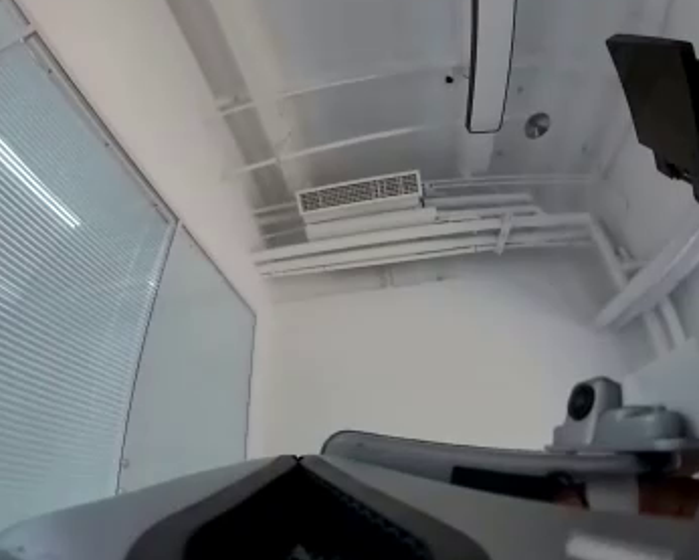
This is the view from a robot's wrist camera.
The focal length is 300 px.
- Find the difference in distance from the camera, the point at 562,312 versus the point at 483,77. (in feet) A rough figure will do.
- 4 feet
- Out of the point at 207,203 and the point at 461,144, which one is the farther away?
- the point at 461,144
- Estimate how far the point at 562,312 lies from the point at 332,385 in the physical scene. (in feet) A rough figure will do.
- 7 feet
